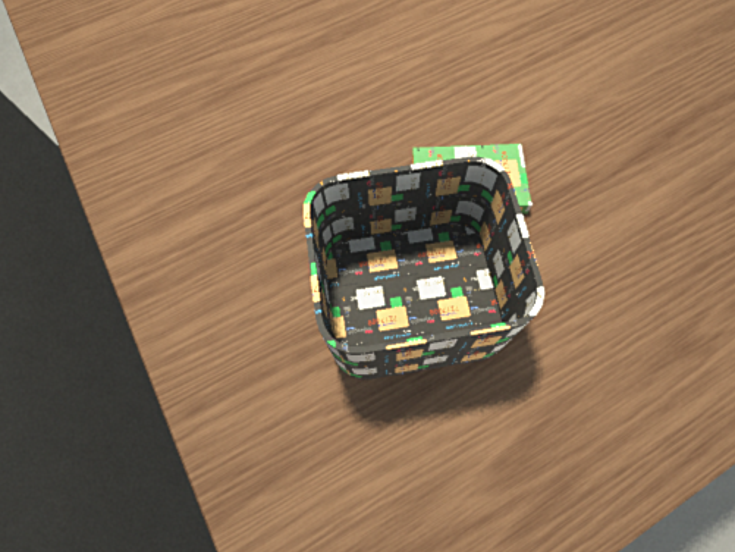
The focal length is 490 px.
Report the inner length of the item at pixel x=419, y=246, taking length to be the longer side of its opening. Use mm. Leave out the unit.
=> 157
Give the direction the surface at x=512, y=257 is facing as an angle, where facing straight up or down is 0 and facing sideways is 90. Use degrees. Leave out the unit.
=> 90
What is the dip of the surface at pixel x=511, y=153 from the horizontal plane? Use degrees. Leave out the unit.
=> 0
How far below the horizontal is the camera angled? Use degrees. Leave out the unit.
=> 70
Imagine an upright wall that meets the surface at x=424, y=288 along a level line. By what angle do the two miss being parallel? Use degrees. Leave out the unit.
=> 90
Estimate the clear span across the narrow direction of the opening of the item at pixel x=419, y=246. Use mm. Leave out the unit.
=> 134
